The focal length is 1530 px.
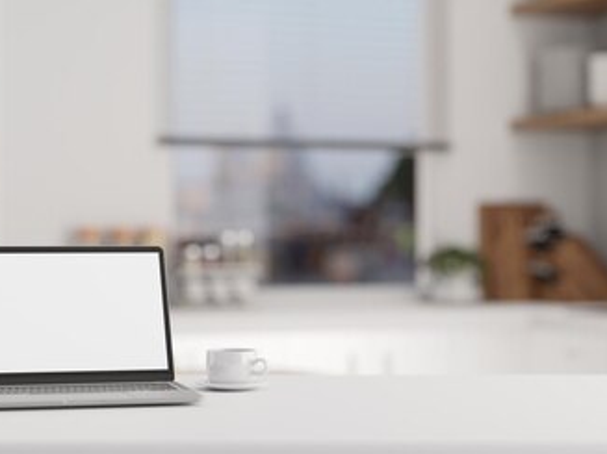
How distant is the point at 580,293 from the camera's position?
19.7 ft

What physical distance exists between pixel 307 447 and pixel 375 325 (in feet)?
10.6

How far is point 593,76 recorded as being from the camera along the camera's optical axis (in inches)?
227

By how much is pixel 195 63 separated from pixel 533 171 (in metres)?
1.47

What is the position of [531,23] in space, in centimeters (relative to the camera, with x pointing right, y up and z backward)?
(92, 82, -616)

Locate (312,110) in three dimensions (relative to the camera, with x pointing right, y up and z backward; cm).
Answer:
(4, 45, -594)

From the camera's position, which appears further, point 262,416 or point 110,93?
point 110,93

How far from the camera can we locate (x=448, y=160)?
606 centimetres

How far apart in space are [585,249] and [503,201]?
0.38m

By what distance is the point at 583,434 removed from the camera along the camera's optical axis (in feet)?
7.16

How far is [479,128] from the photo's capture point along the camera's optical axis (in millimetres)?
6076

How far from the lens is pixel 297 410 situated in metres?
2.40

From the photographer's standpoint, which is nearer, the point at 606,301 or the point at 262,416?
the point at 262,416

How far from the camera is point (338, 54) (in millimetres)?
5961

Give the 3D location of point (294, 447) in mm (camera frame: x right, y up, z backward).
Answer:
(-13, -303, -2095)

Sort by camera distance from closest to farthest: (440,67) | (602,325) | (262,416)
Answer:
1. (262,416)
2. (602,325)
3. (440,67)

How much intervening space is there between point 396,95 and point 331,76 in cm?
29

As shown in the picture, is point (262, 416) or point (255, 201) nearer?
point (262, 416)

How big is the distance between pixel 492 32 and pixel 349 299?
1.21 metres

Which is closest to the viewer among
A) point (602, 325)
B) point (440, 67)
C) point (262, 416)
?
point (262, 416)

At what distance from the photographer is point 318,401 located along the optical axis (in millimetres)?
2515

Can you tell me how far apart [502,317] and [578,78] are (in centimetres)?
108

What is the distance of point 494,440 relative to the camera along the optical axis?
2129 millimetres
